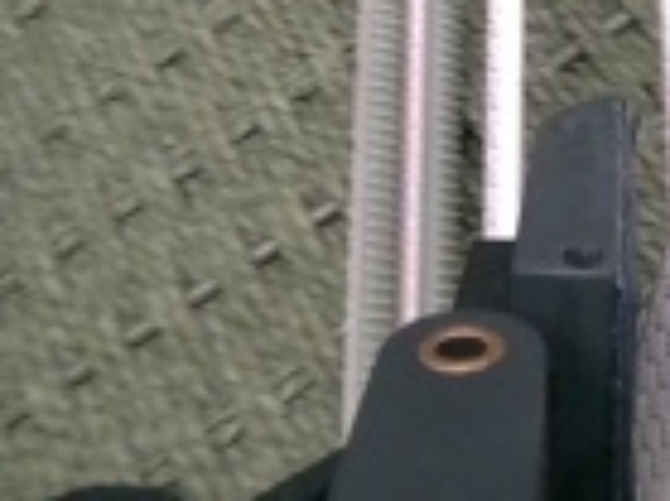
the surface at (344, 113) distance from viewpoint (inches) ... 7.9
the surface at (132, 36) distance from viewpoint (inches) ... 8.6
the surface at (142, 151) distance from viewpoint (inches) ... 8.4
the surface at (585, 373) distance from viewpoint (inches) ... 3.0
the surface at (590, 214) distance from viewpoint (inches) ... 3.2
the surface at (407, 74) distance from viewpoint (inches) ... 7.7
